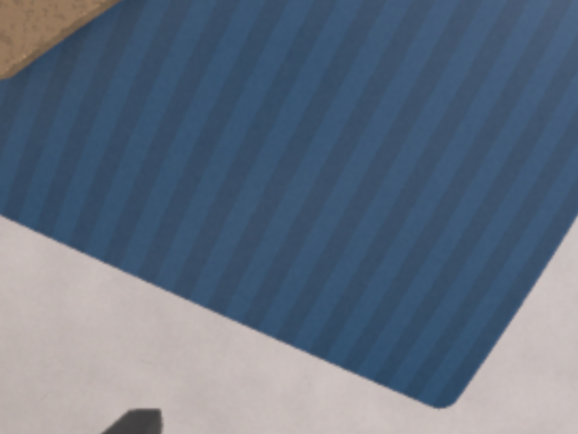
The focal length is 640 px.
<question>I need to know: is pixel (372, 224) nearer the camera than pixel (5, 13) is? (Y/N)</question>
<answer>N</answer>
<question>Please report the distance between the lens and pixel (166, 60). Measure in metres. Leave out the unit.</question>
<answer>0.336</answer>
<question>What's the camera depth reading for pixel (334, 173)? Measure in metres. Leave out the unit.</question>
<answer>0.354</answer>
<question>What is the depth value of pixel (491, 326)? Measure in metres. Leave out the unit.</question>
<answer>0.381</answer>
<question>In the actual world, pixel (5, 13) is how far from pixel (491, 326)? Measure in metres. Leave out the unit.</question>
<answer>0.336</answer>
